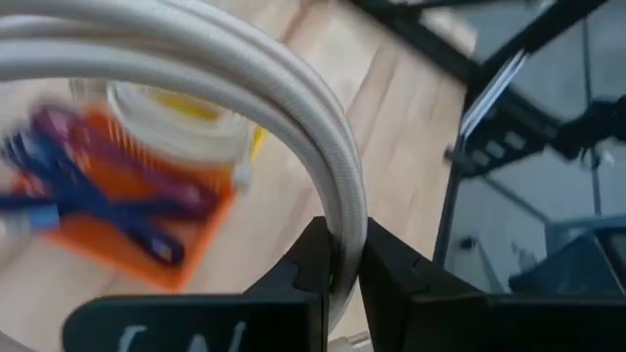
Question: In this image, is the point at (x=55, y=289) over 110 millimetres away from the camera?
[A] No
[B] Yes
Answer: B

Question: distance camera the point at (x=580, y=40)
[A] 988 millimetres
[B] 5365 millimetres
[C] 1737 millimetres
[D] 3053 millimetres
Answer: D

Question: Compared to the point at (x=208, y=170), how much farther from the lens is the point at (x=518, y=145)?
[A] 219 millimetres
[B] 371 millimetres
Answer: B

Question: Calculate the distance from the point at (x=208, y=170) to the point at (x=55, y=289).
[A] 283 millimetres
[B] 95 millimetres
[C] 489 millimetres
[D] 164 millimetres
Answer: D

Question: If I drew a straight line from the point at (x=518, y=145) to the point at (x=507, y=53), how long would it be?
[A] 109 millimetres
[B] 56 millimetres
[C] 214 millimetres
[D] 28 millimetres
Answer: C

